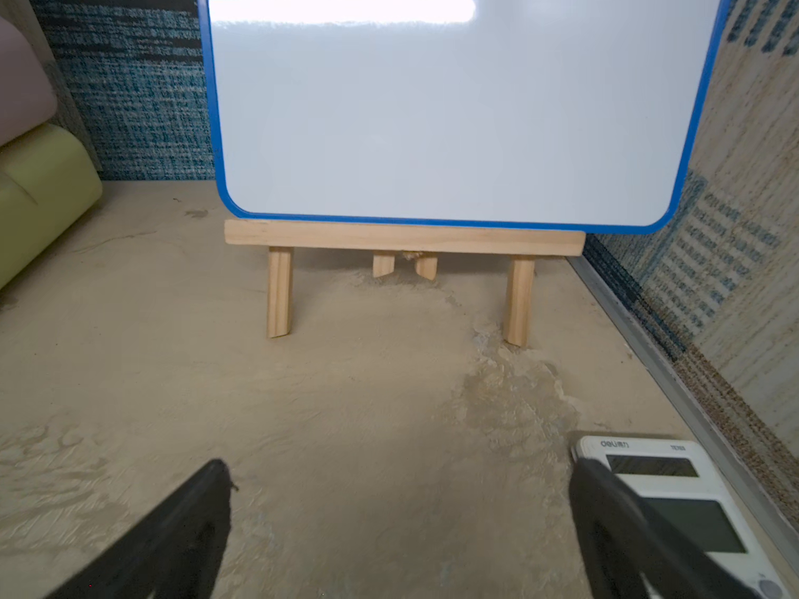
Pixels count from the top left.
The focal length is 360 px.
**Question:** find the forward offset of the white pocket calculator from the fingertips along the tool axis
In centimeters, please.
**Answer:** Approximately 5.9cm

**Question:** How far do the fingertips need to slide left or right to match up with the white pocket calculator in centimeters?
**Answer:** 14.9cm to the right

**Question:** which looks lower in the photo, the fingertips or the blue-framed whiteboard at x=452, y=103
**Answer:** The fingertips

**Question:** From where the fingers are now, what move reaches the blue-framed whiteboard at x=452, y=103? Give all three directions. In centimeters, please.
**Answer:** 2.7cm to the right, 8.1cm up, 17.2cm forward

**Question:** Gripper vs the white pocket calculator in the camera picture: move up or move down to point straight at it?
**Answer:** Down

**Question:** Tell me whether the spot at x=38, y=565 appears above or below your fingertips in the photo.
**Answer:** Below

